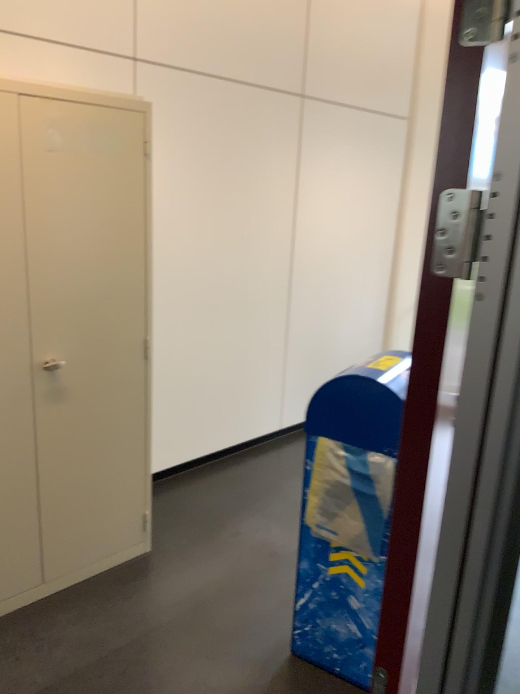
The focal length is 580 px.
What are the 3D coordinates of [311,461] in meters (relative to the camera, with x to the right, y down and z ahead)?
(0.17, 0.39, 1.89)

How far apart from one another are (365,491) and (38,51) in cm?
206

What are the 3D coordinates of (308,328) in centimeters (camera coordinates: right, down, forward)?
(33, -8, 388)

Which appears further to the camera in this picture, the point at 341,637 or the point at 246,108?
the point at 246,108

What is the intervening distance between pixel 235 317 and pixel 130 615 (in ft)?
5.63

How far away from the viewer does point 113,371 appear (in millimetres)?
2328

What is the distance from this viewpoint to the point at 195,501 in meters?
3.04

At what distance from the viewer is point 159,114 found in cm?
269

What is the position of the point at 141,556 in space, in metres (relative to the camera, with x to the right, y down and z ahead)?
(-0.52, 0.95, 2.55)

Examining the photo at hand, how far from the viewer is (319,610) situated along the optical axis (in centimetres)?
199

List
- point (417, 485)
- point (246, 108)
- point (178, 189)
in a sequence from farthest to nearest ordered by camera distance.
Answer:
point (246, 108) → point (178, 189) → point (417, 485)

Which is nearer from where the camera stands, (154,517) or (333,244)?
(154,517)

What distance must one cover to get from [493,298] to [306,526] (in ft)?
4.44

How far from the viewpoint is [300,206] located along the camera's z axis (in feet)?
11.7

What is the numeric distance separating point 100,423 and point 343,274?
86.5 inches

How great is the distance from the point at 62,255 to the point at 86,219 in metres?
0.16

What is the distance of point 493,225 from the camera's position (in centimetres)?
76

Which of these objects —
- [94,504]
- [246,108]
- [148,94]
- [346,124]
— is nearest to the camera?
[94,504]

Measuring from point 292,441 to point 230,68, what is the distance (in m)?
2.29

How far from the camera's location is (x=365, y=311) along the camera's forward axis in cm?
421

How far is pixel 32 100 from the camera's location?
189cm

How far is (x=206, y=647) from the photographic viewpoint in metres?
2.07

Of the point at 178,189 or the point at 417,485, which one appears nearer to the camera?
the point at 417,485
